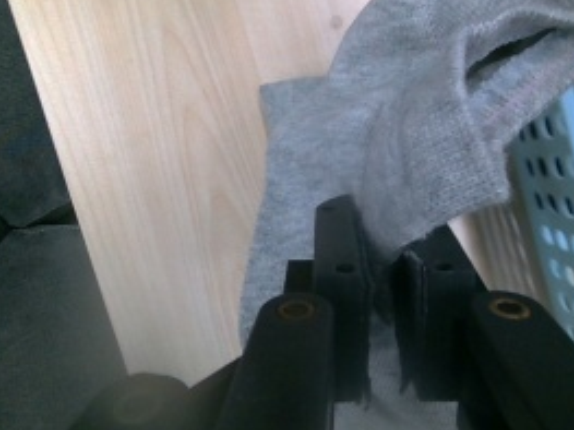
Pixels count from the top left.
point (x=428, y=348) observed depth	3 inches
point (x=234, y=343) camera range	9 inches
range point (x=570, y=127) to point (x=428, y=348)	4 inches
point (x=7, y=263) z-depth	15 inches
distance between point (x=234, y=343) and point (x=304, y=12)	6 inches
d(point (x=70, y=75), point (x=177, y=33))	2 inches
